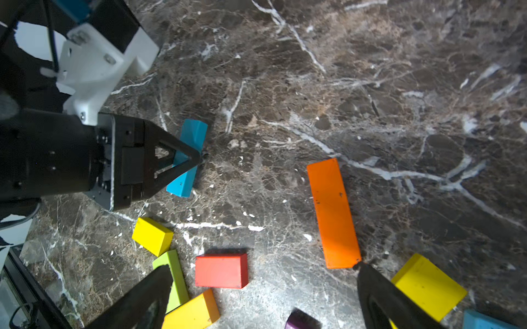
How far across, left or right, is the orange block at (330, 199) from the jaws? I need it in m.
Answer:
0.062 metres right
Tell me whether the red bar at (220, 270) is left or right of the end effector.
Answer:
Left
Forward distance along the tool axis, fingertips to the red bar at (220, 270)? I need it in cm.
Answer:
7.0 centimetres
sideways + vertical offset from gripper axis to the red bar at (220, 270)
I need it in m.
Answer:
0.045 metres left / 0.092 metres down
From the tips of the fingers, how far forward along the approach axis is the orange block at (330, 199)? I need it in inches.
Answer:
3.0 inches
